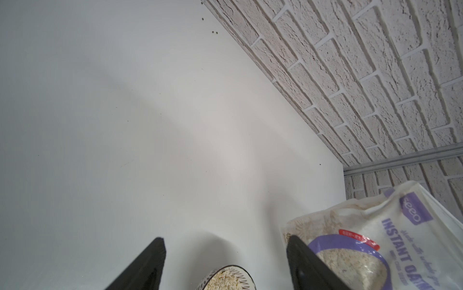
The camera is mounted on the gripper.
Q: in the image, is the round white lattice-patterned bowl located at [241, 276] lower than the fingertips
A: Yes.
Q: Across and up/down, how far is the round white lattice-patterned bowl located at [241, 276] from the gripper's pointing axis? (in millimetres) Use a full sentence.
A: Aligning the claw with the round white lattice-patterned bowl located at [241, 276] in the gripper frame takes 21 mm right and 188 mm down.
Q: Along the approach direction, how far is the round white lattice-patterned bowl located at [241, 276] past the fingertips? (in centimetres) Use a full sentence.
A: The axial distance from the jaws to the round white lattice-patterned bowl located at [241, 276] is 7.7 cm.
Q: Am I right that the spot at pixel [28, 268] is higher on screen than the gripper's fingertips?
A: No.
